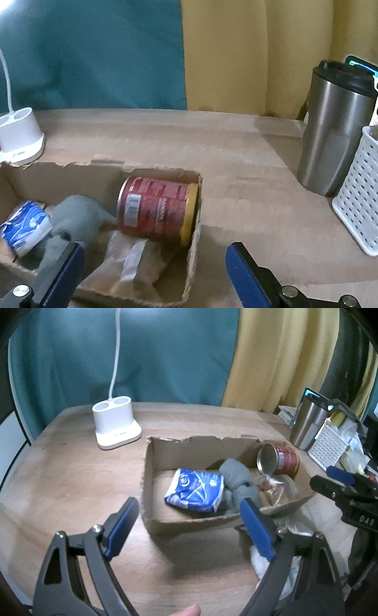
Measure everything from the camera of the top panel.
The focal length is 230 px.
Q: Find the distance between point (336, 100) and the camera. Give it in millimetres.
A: 209 mm.
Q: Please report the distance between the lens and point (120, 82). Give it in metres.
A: 0.451 m.
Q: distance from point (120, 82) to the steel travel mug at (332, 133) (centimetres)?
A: 39.8 cm.
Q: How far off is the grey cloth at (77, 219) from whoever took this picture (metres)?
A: 0.193 m.
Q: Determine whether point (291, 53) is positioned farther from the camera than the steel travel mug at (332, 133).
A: Yes.
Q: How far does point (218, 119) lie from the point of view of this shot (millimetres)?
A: 445 mm.
